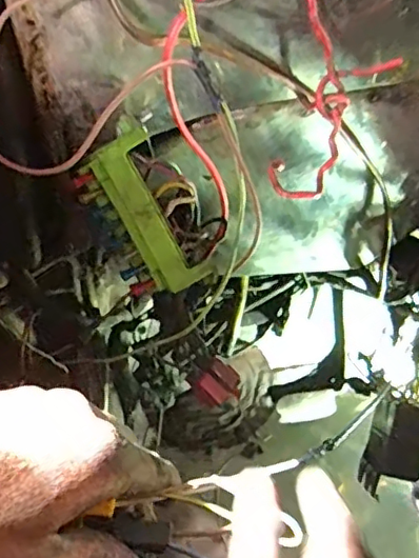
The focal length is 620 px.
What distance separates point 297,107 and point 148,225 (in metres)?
0.121

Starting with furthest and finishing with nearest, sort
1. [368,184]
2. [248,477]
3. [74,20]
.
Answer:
[368,184], [74,20], [248,477]

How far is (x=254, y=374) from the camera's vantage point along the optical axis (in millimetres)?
848

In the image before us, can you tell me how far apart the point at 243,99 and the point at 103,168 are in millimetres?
93

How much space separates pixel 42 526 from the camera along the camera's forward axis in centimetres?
21.1

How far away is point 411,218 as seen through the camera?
485 mm

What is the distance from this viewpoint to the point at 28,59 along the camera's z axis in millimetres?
344

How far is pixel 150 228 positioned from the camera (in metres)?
0.345

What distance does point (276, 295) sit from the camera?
23.48 inches

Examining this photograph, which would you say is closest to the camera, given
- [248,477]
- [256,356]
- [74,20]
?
[248,477]

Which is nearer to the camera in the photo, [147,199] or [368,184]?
[147,199]

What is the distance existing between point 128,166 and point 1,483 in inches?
7.28

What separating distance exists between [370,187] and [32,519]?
0.332 metres

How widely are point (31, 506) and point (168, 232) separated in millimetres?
175

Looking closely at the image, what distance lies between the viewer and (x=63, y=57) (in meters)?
0.339

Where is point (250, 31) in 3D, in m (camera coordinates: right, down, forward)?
(0.021, -0.126, 0.316)

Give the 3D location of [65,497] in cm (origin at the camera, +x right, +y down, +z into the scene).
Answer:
(-4.9, 7.5, 21.5)

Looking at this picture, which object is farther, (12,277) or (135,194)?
(12,277)

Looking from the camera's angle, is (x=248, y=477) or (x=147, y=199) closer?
(x=248, y=477)

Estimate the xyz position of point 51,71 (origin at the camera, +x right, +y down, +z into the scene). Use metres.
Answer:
(-0.088, -0.115, 0.349)

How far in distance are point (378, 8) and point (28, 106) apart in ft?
0.682

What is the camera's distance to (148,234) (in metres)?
0.345

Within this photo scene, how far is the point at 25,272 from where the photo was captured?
18.80 inches
